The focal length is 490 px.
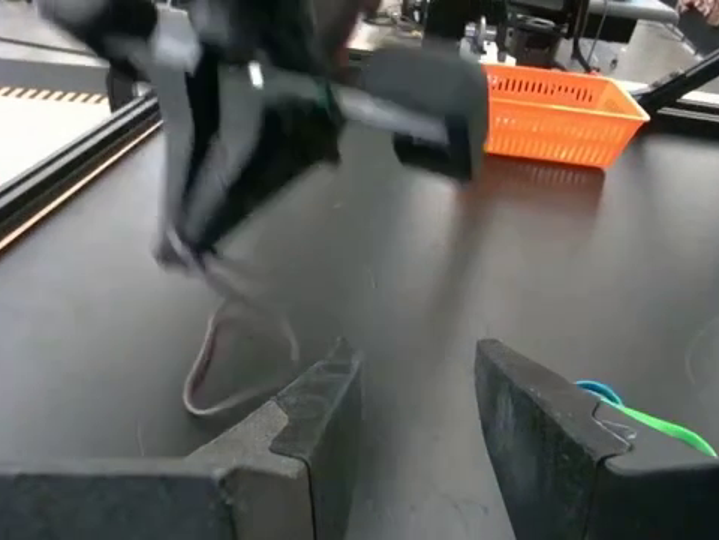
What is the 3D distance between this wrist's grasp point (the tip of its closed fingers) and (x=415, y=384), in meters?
0.14

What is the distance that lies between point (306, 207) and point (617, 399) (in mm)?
241

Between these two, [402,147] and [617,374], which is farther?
[617,374]

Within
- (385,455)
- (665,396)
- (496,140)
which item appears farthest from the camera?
(496,140)

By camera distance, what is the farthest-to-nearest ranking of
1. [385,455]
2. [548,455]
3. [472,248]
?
1. [472,248]
2. [385,455]
3. [548,455]

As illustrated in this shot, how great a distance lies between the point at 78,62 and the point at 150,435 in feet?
10.46

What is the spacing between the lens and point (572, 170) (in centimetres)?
44.6

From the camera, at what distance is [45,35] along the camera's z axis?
3.04 meters

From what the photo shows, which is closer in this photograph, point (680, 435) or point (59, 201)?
point (680, 435)

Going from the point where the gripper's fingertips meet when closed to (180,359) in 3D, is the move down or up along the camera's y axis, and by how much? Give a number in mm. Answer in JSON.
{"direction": "down", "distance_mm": 26}

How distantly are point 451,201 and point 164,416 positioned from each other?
259 millimetres

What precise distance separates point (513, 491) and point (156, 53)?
0.590 feet

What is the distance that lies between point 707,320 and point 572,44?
37.6cm

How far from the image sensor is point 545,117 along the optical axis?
16.52 inches

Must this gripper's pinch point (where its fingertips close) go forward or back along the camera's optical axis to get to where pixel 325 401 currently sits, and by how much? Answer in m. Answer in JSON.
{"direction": "back", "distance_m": 0.035}

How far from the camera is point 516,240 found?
350 millimetres

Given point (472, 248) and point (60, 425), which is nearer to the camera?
point (60, 425)

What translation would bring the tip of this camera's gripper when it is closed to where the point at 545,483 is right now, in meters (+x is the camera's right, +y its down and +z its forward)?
(0.013, 0.011, -0.039)

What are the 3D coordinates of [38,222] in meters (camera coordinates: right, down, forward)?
(-0.217, -0.032, 0.334)

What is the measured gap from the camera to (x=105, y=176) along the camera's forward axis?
385 millimetres

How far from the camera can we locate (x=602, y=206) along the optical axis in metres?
0.40

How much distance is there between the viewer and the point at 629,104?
436 millimetres

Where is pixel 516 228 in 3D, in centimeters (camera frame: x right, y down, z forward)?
(11.8, -3.1, 36.3)

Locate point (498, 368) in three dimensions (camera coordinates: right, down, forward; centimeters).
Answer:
(2.6, 1.8, 8.8)

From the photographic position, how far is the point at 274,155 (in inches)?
7.37

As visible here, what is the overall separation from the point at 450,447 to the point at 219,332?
5.34 inches

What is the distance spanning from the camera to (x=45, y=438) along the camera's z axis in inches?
8.44
